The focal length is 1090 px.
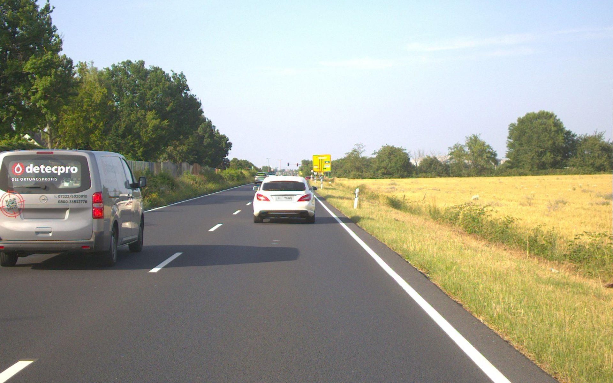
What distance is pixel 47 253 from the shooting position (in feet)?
50.4

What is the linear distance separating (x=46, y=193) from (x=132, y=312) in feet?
13.0

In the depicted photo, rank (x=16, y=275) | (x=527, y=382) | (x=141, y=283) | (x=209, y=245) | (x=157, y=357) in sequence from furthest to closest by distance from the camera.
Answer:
1. (x=209, y=245)
2. (x=16, y=275)
3. (x=141, y=283)
4. (x=157, y=357)
5. (x=527, y=382)

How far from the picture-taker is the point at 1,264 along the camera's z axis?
16.5 m

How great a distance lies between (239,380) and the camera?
808 centimetres

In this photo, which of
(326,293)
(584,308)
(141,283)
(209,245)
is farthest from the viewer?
(209,245)

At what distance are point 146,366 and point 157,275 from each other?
7799 millimetres

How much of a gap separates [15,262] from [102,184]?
5.97 ft

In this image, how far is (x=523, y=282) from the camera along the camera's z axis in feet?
50.4

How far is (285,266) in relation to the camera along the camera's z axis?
18.0m

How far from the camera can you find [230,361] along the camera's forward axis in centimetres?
893

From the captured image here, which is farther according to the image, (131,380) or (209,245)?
(209,245)

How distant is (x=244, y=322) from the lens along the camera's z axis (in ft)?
37.1

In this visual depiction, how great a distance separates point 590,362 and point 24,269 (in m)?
11.1

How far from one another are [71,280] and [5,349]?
6004mm

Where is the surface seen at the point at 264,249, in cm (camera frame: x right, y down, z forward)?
(-79, 121, 2171)

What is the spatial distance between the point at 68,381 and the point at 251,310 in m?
4.53

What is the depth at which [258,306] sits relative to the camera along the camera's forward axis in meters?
12.6

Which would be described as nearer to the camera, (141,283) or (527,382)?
(527,382)

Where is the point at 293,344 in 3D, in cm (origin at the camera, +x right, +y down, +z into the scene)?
(-10, 140, 981)

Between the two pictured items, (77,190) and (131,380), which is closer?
(131,380)

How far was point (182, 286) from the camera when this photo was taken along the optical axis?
48.2 feet

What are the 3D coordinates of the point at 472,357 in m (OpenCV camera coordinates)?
(1.41, 1.41, 9.16)
